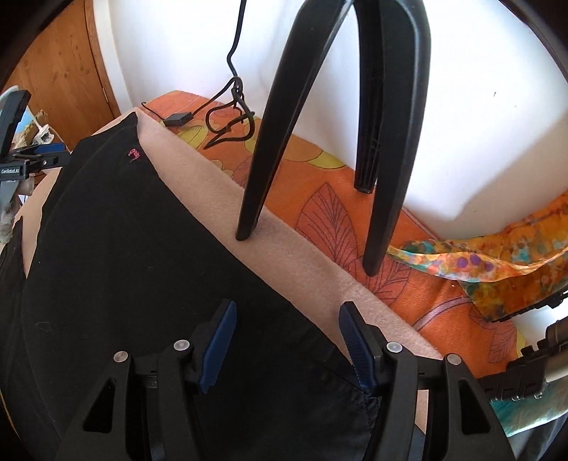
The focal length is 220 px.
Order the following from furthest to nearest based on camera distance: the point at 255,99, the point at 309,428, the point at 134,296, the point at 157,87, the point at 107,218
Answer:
the point at 157,87
the point at 255,99
the point at 107,218
the point at 134,296
the point at 309,428

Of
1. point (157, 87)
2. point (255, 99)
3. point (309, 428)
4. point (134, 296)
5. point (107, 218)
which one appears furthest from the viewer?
point (157, 87)

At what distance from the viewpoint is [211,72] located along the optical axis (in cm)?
21.5

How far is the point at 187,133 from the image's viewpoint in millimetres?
196

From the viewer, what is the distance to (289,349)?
103mm

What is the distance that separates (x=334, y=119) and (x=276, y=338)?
0.157 m

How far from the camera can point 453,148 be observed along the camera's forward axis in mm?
88

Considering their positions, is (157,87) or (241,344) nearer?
(241,344)

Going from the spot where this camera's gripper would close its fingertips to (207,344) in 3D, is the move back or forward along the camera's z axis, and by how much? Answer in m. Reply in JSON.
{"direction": "back", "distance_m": 0.054}

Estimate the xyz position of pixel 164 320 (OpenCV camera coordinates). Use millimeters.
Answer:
(-68, 43, 104)

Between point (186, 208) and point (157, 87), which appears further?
point (157, 87)

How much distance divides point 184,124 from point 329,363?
10.62 inches

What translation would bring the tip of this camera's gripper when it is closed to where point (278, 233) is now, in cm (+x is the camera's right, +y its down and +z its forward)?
(-0.5, -4.3, 0.4)

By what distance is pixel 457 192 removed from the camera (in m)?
0.102

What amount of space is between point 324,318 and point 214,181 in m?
0.122

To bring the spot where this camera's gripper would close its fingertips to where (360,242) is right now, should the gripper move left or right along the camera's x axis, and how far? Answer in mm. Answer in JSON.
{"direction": "right", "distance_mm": 43}

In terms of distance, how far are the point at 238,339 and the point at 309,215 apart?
0.274 feet

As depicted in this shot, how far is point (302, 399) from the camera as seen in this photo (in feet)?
0.295

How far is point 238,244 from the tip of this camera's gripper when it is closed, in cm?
4.7

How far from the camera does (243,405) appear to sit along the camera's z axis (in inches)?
3.43

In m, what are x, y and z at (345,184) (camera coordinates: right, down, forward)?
(0.044, -0.044, 0.148)

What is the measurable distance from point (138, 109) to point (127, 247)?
34.3 centimetres

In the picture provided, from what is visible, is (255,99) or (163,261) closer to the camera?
(163,261)

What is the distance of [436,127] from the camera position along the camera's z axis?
89 millimetres

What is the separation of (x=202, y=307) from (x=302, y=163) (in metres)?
0.124

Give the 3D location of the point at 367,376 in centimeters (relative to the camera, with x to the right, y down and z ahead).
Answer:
(3.1, 4.8, 6.5)

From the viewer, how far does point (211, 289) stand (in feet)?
0.383
